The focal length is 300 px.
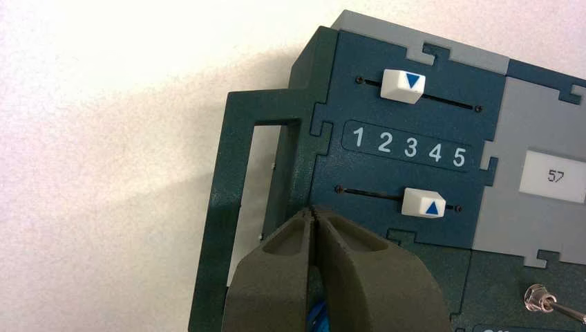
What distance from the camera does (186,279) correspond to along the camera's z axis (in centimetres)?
22.3

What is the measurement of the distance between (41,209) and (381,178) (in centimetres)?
22.2

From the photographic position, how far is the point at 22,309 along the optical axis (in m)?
0.205

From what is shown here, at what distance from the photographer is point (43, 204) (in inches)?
7.91

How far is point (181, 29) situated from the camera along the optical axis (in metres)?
0.207

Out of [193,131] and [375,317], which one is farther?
[193,131]

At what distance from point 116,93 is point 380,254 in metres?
0.202

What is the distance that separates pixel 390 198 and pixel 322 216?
0.047 metres

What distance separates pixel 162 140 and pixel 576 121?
0.851ft

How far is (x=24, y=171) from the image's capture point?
19.7 centimetres

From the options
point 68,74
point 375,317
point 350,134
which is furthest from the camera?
point 68,74

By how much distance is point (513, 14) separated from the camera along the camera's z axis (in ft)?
0.826

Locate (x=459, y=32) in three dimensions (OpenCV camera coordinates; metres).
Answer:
(0.137, -0.110, 0.243)

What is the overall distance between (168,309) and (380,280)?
0.671 ft

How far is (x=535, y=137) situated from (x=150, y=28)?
24.8 centimetres

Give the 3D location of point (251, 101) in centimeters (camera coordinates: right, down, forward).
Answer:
(-1.9, -3.1, 14.0)

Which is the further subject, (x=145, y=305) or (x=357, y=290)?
(x=145, y=305)

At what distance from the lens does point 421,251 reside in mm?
154

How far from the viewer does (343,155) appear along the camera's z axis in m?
0.143

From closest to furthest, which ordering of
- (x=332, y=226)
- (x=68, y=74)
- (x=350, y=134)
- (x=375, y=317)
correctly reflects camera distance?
1. (x=375, y=317)
2. (x=332, y=226)
3. (x=350, y=134)
4. (x=68, y=74)

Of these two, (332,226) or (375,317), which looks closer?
(375,317)

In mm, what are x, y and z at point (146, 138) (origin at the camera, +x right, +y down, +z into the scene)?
(-102, -20, 209)

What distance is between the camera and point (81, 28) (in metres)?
0.196
